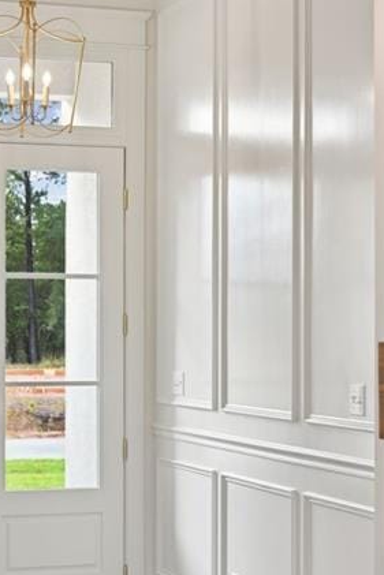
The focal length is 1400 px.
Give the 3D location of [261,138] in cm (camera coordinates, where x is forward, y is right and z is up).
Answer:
(537, 27, 57)

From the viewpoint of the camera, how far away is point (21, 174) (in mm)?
6420

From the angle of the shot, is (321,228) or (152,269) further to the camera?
(152,269)

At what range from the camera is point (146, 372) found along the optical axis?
658 cm

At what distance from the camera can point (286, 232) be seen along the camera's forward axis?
5.15m

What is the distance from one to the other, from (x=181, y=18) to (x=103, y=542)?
7.99 feet

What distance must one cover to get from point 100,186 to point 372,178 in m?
2.26

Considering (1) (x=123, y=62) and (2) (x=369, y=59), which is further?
(1) (x=123, y=62)

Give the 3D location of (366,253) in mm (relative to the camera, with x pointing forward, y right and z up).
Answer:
(4551, 568, 111)

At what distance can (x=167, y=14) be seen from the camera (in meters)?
6.44

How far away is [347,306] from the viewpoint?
4677mm

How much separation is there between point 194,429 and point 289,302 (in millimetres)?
1116

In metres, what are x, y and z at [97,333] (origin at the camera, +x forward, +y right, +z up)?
(6.51, -0.44, -0.22)

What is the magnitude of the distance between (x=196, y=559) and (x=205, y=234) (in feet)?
4.60

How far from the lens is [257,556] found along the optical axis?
5.39 meters

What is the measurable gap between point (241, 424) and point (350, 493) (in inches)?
37.4

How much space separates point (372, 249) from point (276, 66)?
3.50 feet

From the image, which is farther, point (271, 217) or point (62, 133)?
point (62, 133)

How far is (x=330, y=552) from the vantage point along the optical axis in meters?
4.80

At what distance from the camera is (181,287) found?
6224mm

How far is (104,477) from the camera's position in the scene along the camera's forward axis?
651cm
